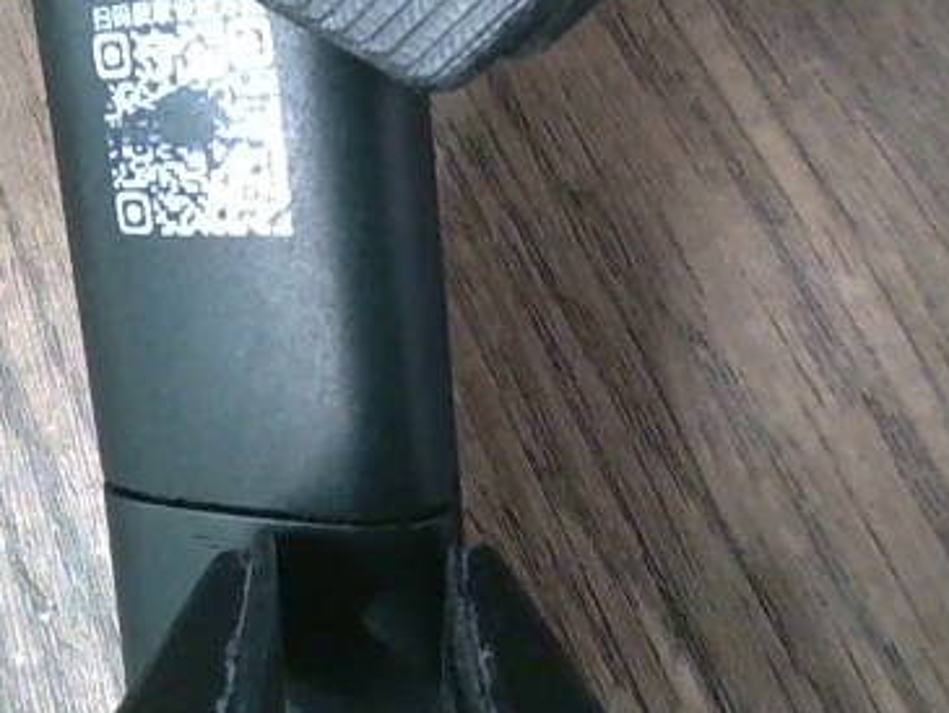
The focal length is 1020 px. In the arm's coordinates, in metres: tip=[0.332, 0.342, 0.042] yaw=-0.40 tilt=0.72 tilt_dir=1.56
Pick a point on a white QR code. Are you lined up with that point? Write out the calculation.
White QR code: at (196, 126)
Going straight down, the gripper lands at: (407, 608)
Offset right in the picture ~ -0.011 m
Offset up in the picture ~ 0.041 m
Picture right, in the arm's axes = (cos(yaw), sin(yaw)) = (cos(-0.40), sin(-0.40)) = (0.921, -0.389)
Picture up, in the arm's axes = (-sin(yaw), cos(yaw)) = (0.389, 0.921)
Move = offset right * picture right + offset up * picture up = -0.011 * (0.921, -0.389) + 0.041 * (0.389, 0.921) = (0.006, 0.042) m
Target = tip + move = (0.332, 0.342) + (0.006, 0.042) = (0.338, 0.384) m
Length of the move = sqrt(0.006**2 + 0.042**2) = 0.042 m
Lined up (within 0.02 m)? 0.042 >= 0.02, so no
